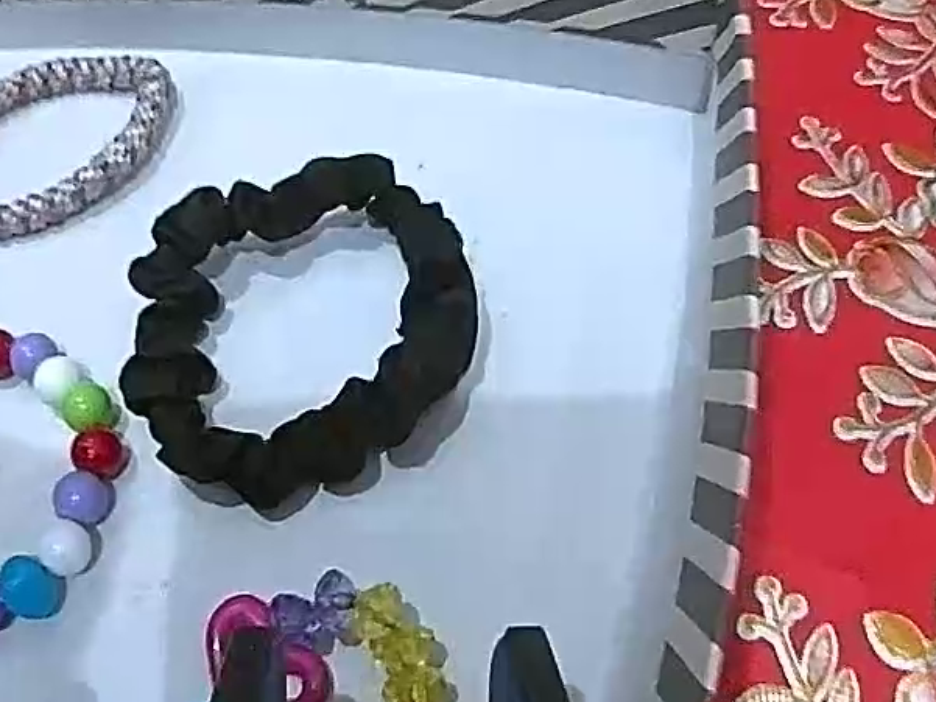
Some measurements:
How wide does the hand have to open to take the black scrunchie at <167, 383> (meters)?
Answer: 0.065
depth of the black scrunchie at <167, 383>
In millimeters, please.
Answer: 166
